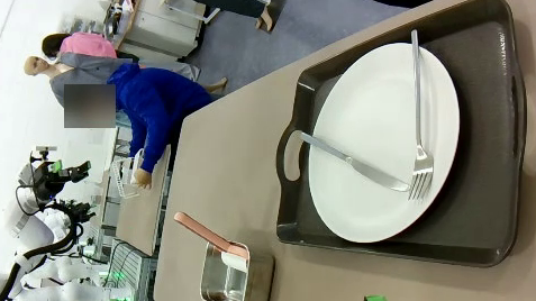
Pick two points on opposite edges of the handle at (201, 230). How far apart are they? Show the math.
Physical span ≈ 14.1 cm
Opposite edges: (174, 215), (247, 258)
Span in pixels = sqrt((247 - 174)^2 + (258 - 215)^2) = 85 px
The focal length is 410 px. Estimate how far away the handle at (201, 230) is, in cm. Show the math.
Distance from the camera = focal length * physical span / span in pixels = 410 * 14.1 / 85 = 68.0 cm
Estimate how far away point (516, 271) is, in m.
0.32
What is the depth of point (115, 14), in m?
4.26
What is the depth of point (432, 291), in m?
0.40
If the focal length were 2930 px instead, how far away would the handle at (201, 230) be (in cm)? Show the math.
Distance from the camera = focal length * physical span / span in pixels = 2930 * 14.1 / 85 = 486.0 cm
